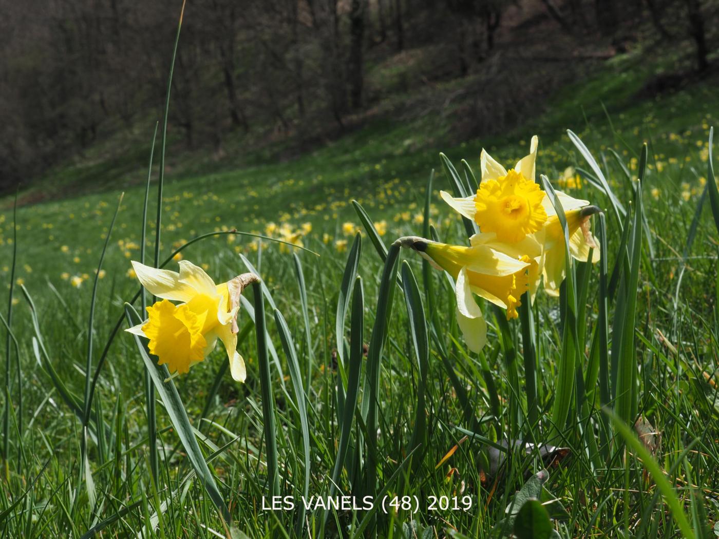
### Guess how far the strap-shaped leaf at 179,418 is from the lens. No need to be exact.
Somewhere near 323 millimeters.

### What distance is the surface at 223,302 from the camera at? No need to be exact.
That's 306 millimeters.

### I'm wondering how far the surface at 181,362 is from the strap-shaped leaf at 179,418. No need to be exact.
roughly 37 millimeters

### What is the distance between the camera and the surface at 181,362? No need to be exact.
Its depth is about 297 millimeters.

